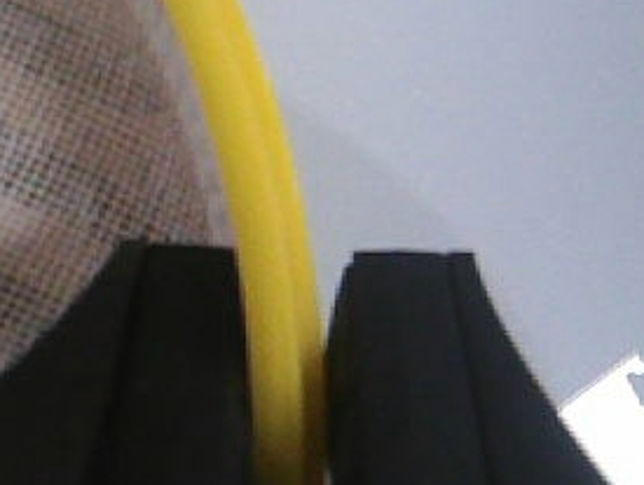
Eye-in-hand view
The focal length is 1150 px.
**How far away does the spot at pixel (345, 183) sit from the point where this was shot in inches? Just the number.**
9.2

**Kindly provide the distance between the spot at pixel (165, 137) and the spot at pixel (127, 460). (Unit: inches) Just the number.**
2.7

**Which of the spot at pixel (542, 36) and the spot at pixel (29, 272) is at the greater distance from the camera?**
spot at pixel (542, 36)

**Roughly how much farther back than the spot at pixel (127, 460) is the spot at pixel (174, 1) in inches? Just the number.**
0.8

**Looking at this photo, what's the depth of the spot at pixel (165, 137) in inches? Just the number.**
5.7

